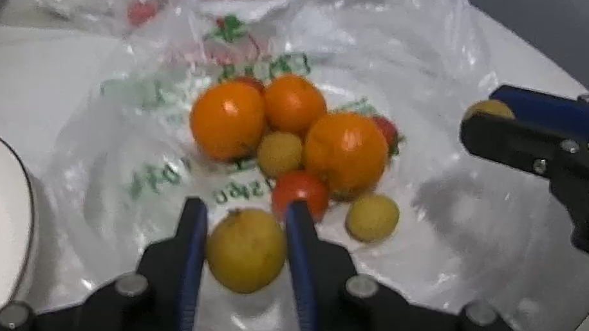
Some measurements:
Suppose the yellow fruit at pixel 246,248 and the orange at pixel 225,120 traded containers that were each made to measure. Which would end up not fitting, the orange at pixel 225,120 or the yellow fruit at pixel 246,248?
The orange
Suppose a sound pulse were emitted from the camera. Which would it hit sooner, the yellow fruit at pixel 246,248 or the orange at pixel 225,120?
The yellow fruit
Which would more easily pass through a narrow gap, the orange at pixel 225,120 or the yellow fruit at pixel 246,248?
The yellow fruit
